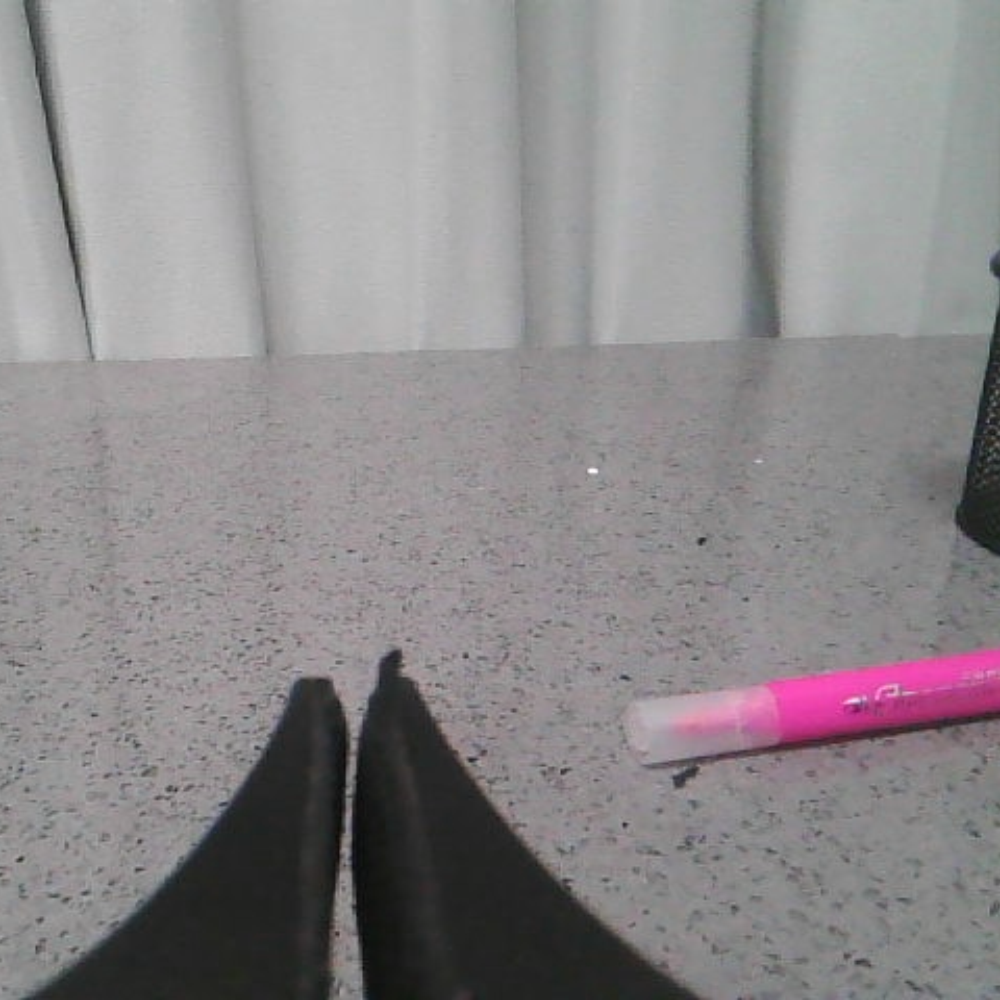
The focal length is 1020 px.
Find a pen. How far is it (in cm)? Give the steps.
Location: (851, 701)
Edges: (819, 675), (829, 739)
Size in the image = sqrt((829 - 819)**2 + (739 - 675)**2) = 65 px
Physical size ~ 1.6 cm
Depth = focal length * physical size / size in the image = 1020 * 1.6 / 65 = 25.1 cm
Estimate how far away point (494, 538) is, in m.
0.385
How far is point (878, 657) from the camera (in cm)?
30.1
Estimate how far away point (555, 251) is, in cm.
63.5
